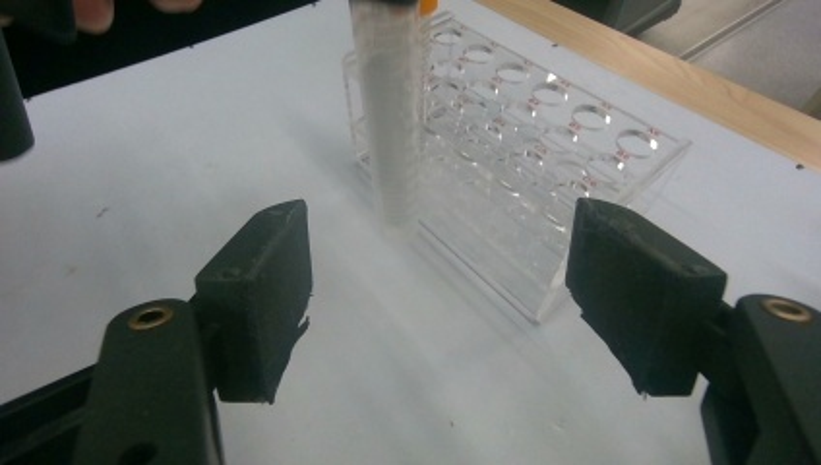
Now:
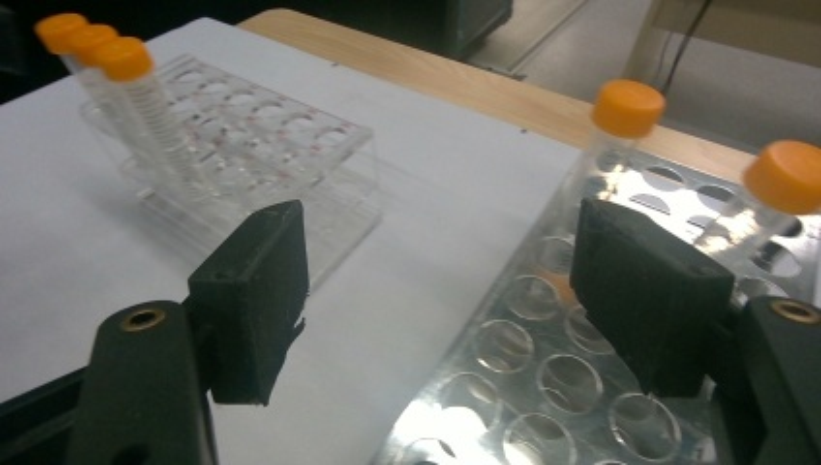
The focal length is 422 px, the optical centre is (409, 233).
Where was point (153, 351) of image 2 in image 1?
on the gripper
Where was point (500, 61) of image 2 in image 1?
hidden
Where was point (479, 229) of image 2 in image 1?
[751, 282]
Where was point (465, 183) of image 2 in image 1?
[727, 218]
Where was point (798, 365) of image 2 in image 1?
on the gripper
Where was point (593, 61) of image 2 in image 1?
[765, 77]
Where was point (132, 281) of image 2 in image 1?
[351, 251]
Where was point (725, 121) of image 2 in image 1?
out of view
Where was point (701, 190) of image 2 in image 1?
out of view
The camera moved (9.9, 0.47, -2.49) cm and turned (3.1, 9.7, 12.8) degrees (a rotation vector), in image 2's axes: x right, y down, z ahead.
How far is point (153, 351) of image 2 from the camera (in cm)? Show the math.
Match in image 1: it moves with the camera, so can't triangulate
Depth by eye ≈ 5.9 cm
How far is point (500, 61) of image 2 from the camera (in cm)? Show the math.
Match in image 1: hidden, so can't triangulate
Depth by eye ≈ 183.1 cm
